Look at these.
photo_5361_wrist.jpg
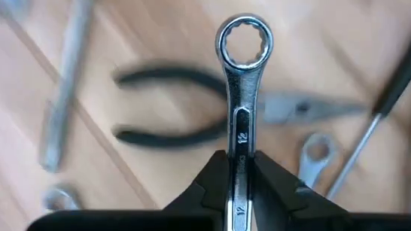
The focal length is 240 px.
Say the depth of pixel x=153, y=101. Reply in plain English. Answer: The camera is separated from pixel x=153, y=101 by 162 mm.
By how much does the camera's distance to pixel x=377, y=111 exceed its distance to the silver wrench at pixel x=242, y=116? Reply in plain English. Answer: Relative to the camera, pixel x=377, y=111 is deeper than the silver wrench at pixel x=242, y=116 by 56 mm.
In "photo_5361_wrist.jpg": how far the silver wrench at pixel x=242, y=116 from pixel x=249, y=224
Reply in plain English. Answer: The direct distance between the silver wrench at pixel x=242, y=116 and pixel x=249, y=224 works out to 41 mm.
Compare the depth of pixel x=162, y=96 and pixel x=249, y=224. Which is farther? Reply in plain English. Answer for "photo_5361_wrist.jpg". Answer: Comparing pixel x=162, y=96 with pixel x=249, y=224, the object at greater depth is pixel x=162, y=96.
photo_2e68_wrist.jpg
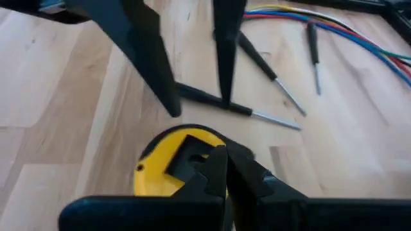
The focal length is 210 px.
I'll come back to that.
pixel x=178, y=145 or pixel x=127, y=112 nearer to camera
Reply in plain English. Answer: Looking at pixel x=178, y=145 and pixel x=127, y=112, the camera sits closer to pixel x=178, y=145.
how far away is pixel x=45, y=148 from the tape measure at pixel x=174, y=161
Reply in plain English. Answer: distance from the tape measure at pixel x=174, y=161 to pixel x=45, y=148 is roughly 127 mm
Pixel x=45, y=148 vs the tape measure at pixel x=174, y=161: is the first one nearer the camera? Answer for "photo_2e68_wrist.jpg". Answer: Nope.
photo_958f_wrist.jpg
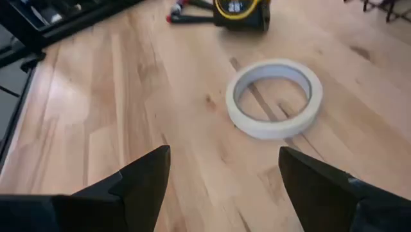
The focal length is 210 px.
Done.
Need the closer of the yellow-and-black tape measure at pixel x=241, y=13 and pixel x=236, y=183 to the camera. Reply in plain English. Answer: Depth-wise, of the yellow-and-black tape measure at pixel x=241, y=13 and pixel x=236, y=183, the nearer is pixel x=236, y=183.
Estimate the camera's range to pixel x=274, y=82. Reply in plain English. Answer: Pixel x=274, y=82 lies at roughly 253 mm from the camera.
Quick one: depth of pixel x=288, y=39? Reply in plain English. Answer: The z-distance from the camera to pixel x=288, y=39 is 288 mm.
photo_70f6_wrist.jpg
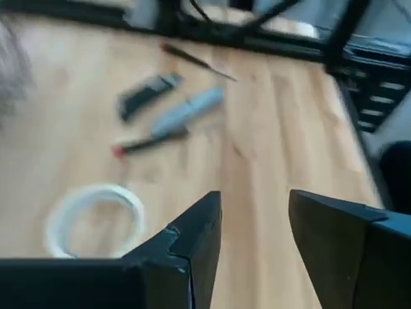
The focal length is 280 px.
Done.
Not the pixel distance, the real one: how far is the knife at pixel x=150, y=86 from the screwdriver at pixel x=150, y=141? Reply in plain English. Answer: The estimated distance from the screwdriver at pixel x=150, y=141 to the knife at pixel x=150, y=86 is 105 mm.
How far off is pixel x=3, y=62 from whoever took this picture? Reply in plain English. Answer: Relative to the camera, pixel x=3, y=62 sits at a depth of 477 mm.
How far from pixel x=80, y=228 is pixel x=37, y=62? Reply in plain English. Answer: Measured in 3D, the distance from pixel x=37, y=62 to pixel x=80, y=228 is 321 mm.
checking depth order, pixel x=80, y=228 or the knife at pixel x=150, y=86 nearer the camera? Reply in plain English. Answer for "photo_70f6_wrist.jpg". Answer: Comparing pixel x=80, y=228 and the knife at pixel x=150, y=86, the smaller distance from the camera belongs to pixel x=80, y=228.
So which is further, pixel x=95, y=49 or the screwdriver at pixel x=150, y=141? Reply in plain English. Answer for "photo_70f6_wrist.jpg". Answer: For pixel x=95, y=49 versus the screwdriver at pixel x=150, y=141, the deeper object is pixel x=95, y=49.
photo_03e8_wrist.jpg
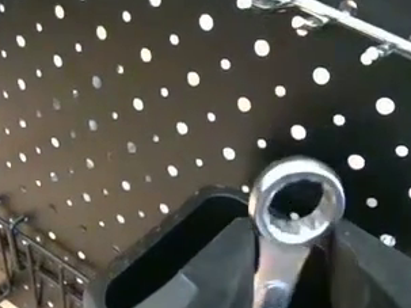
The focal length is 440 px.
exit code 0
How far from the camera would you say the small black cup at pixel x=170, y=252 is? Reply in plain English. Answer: Measured from the camera, the small black cup at pixel x=170, y=252 is 164 mm away.
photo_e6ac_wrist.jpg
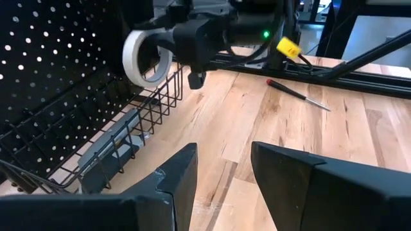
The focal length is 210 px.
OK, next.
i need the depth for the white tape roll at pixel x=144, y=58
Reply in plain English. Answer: The camera is separated from the white tape roll at pixel x=144, y=58 by 343 mm.
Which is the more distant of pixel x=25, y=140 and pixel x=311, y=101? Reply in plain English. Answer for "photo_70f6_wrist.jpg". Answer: Ranking pixel x=25, y=140 and pixel x=311, y=101 by depth, the farther comes out as pixel x=311, y=101.
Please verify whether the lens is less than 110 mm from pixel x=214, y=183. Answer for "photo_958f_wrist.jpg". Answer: Nope.
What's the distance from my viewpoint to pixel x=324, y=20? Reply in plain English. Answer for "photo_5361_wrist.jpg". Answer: The depth of pixel x=324, y=20 is 153 mm.
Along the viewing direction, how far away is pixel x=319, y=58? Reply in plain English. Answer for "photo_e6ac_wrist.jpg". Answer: The distance from the camera to pixel x=319, y=58 is 662 mm.
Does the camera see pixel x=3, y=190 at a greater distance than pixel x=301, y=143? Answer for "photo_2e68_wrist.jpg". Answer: Nope.
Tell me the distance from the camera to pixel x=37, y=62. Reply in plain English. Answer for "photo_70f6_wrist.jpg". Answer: The image puts pixel x=37, y=62 at a depth of 493 mm.
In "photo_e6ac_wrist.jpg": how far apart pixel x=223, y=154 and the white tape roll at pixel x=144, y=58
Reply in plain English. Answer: The real-world distance between pixel x=223, y=154 and the white tape roll at pixel x=144, y=58 is approximately 216 mm.
